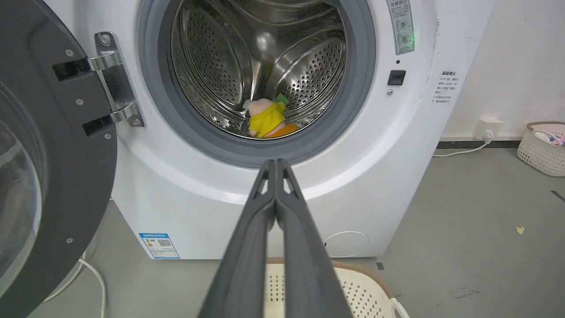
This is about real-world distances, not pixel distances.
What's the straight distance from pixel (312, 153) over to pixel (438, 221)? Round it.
23 in
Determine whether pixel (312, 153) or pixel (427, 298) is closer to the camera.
pixel (312, 153)
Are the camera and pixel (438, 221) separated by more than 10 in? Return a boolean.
true
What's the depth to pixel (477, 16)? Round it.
10 in
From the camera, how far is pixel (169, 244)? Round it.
21 in
